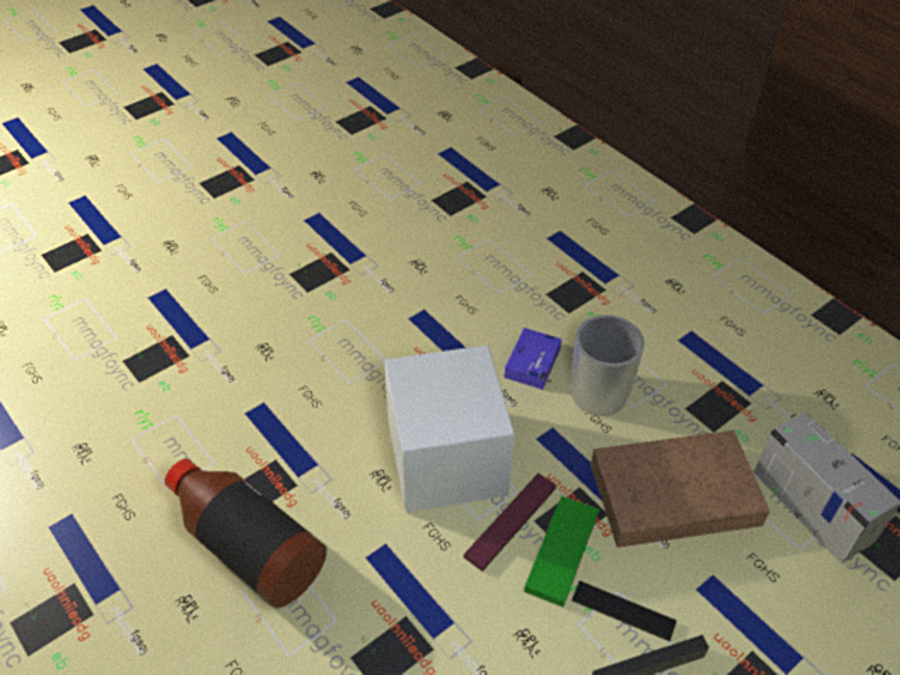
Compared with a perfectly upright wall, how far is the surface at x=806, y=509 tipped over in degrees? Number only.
0

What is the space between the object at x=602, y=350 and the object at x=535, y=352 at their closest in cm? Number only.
2.3

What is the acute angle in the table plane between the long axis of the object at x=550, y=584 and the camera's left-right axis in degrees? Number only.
67

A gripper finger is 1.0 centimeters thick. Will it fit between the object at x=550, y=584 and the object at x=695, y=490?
no

